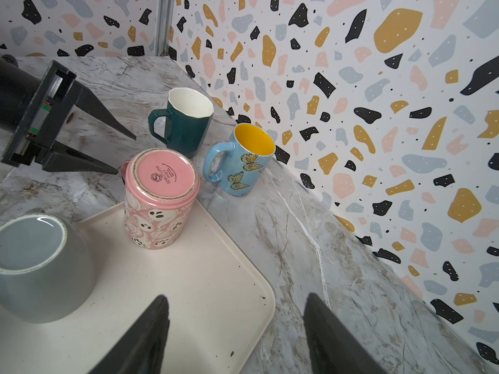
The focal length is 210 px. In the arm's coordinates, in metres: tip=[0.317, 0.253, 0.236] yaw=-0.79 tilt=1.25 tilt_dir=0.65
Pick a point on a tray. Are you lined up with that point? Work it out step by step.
Tray: pixel (218, 291)
Where the gripper would land if lowered vertically: (166, 364)
Gap right in the picture ≈ 0.056 m
Gap up in the picture ≈ 0.079 m
Picture right, in the arm's axes = (cos(yaw), sin(yaw)) = (cos(-0.79), sin(-0.79)) = (0.704, -0.710)
Picture up, in the arm's axes = (-sin(yaw), cos(yaw)) = (0.710, 0.704)
Move = gap right * picture right + gap up * picture up = 0.056 * (0.704, -0.710) + 0.079 * (0.710, 0.704) = (0.096, 0.016) m
Target = tip + move = (0.317, 0.253) + (0.096, 0.016) = (0.413, 0.269) m
Length of the move = sqrt(0.096^2 + 0.016^2) = 0.097 m
Lined up (within 0.02 m)? 0.097 >= 0.02, so no
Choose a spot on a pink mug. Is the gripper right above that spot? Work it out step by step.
Pink mug: pixel (159, 175)
Where the gripper would land if lowered vertically: (166, 364)
Gap right in the picture ≈ -0.058 m
Gap up in the picture ≈ 0.153 m
Picture right, in the arm's axes = (cos(yaw), sin(yaw)) = (cos(-0.79), sin(-0.79)) = (0.704, -0.710)
Picture up, in the arm's axes = (-sin(yaw), cos(yaw)) = (0.710, 0.704)
Move = gap right * picture right + gap up * picture up = -0.058 * (0.704, -0.710) + 0.153 * (0.710, 0.704) = (0.068, 0.149) m
Target = tip + move = (0.317, 0.253) + (0.068, 0.149) = (0.385, 0.402) m
Length of the move = sqrt(0.068^2 + 0.149^2) = 0.164 m
Lined up (within 0.02 m)? 0.164 >= 0.02, so no
